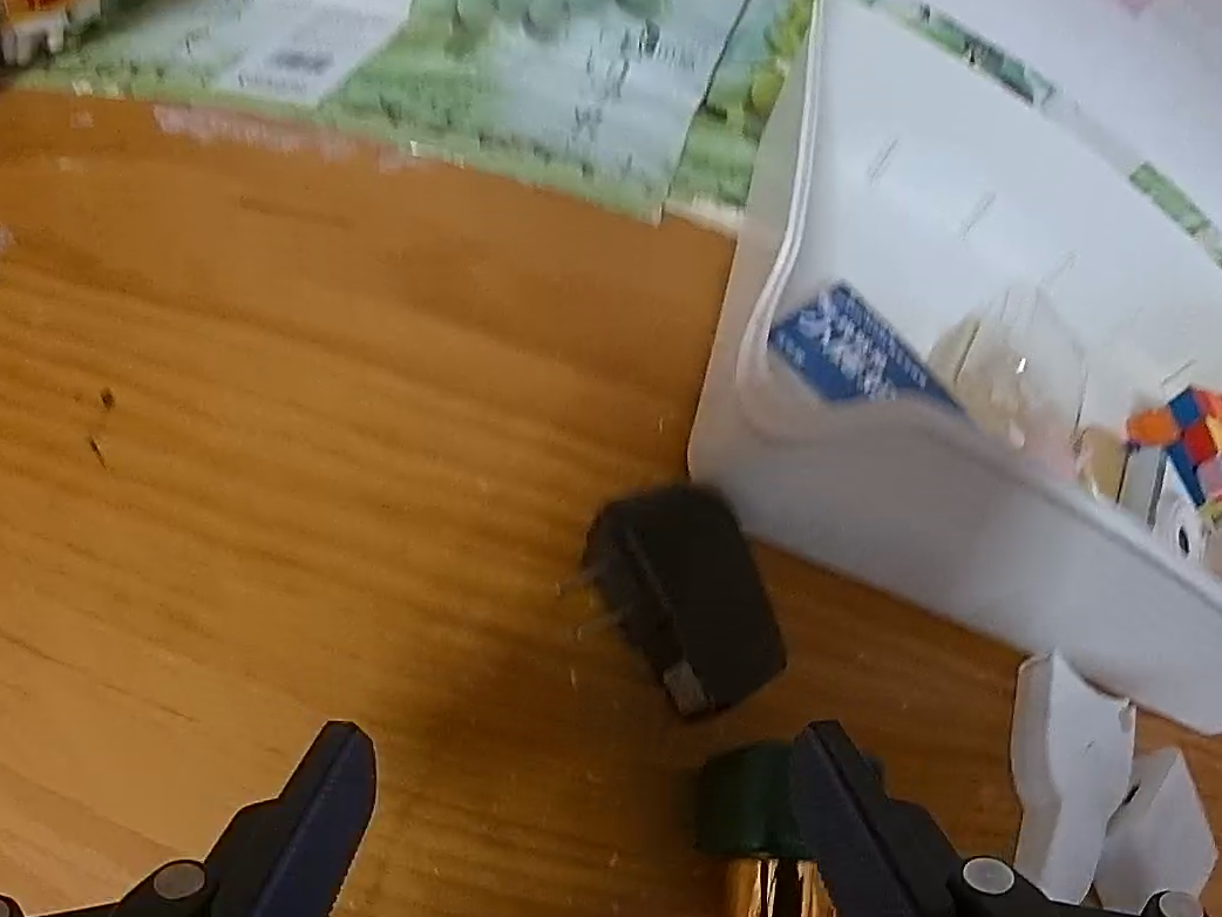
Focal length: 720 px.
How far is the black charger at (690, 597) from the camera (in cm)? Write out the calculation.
Real span ≈ 5.9 cm
Edges: (631, 492), (747, 697)
Span in pixels = √((747 - 631)² + (697 - 492)²) = 236 px
Distance = focal length · real span / span in pixels = 720 · 5.9 / 236 = 18.0 cm
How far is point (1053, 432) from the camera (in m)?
0.237
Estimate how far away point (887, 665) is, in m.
0.207
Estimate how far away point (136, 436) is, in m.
0.180
